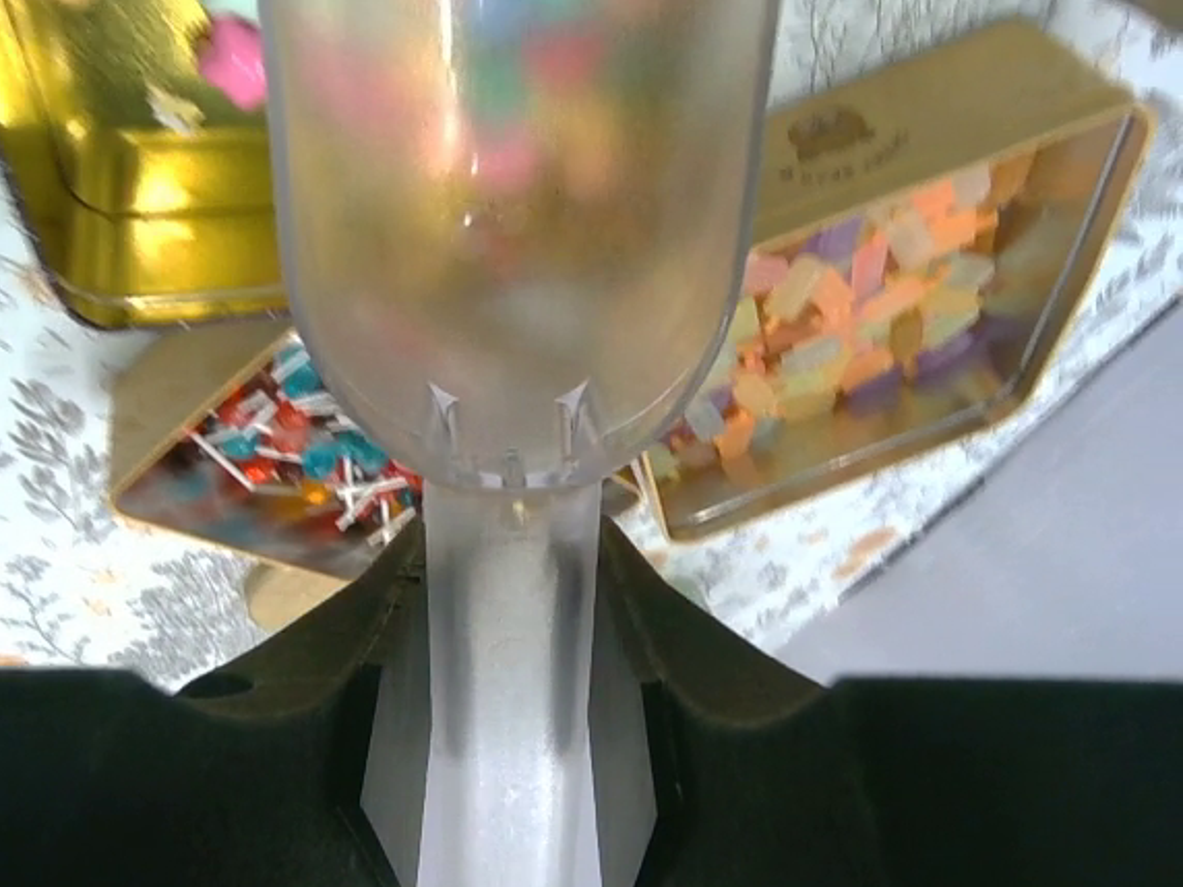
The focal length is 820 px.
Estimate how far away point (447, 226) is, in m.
0.095
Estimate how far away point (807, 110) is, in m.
0.266
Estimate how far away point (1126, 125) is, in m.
0.257
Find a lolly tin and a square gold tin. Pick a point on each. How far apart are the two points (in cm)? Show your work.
Lolly tin: pixel (937, 263), depth: about 34.5 cm
Square gold tin: pixel (193, 366), depth: about 25.8 cm
Difference across the image: about 28.7 cm
Depth difference = 34.5 - 25.8 = 8.7 cm
Total distance = sqrt(difference across the image^2 + depth difference^2) = sqrt(28.7^2 + 8.7^2) = 30.0 cm
